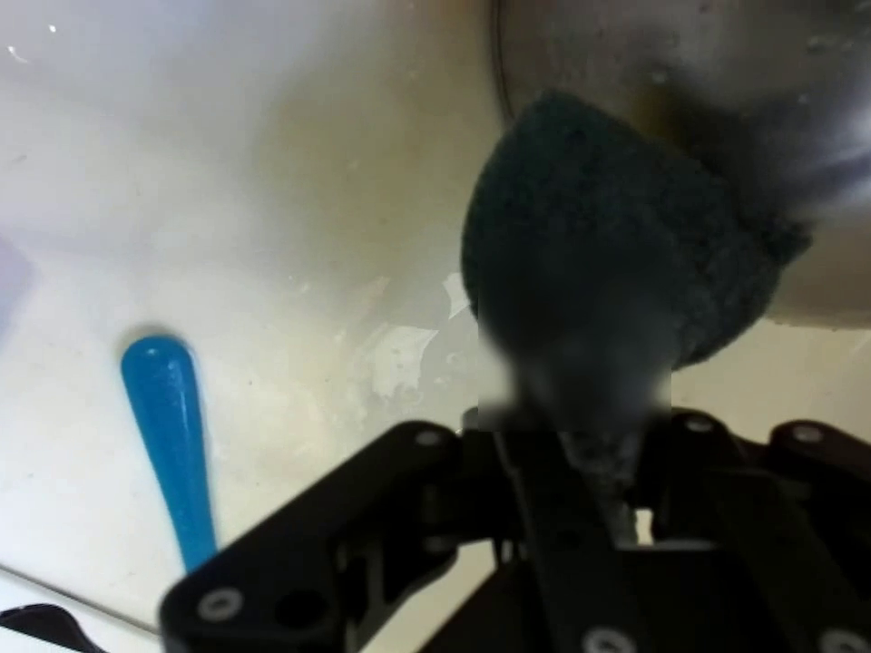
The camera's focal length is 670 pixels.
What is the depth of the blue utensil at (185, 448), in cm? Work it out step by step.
Physical size ~ 2.0 cm
Endpoints: (149, 459), (205, 442)
Size in pixels = sqrt((205 - 149)**2 + (459 - 442)**2) = 59 px
Depth = focal length * physical size / size in pixels = 670 * 2.0 / 59 = 22.7 cm
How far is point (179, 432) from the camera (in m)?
0.231
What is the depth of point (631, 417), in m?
0.131
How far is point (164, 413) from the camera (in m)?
0.228
